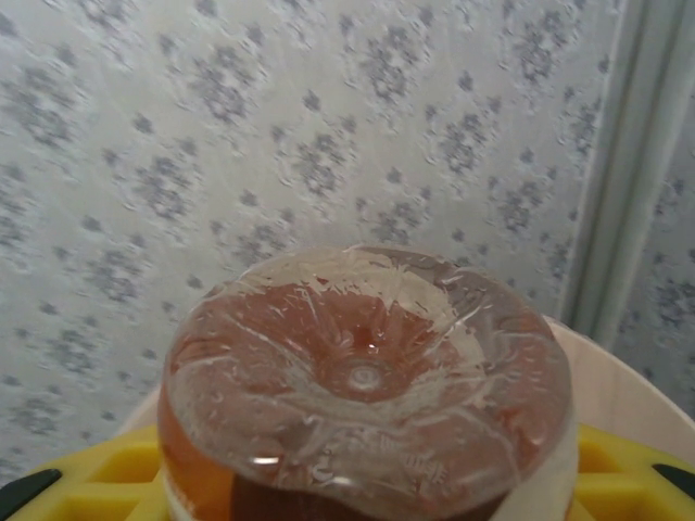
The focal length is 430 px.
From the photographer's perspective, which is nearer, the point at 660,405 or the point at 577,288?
the point at 660,405

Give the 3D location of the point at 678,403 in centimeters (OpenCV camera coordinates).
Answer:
(28.3, 12.3, 36.1)

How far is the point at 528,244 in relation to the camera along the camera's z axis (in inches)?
15.82

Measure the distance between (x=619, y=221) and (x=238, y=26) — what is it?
0.345 meters

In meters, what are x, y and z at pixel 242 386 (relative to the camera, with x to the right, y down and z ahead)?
(-0.015, 0.018, 0.062)

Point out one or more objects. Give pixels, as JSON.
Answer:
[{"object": "brown bottle", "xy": [364, 380]}]

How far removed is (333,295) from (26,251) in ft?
1.075

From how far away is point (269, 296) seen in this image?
81mm

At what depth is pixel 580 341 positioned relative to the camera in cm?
22.3

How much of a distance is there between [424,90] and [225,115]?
14.4cm

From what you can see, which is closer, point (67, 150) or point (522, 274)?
point (67, 150)

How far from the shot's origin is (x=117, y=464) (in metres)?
0.068

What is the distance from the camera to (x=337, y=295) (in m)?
0.085

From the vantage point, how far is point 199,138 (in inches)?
11.71

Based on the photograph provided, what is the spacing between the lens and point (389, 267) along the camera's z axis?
90 millimetres

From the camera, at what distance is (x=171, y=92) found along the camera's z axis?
0.918ft

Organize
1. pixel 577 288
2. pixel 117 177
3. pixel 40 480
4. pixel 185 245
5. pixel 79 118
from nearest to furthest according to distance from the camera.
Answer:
pixel 40 480 → pixel 79 118 → pixel 117 177 → pixel 185 245 → pixel 577 288

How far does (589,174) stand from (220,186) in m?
0.316
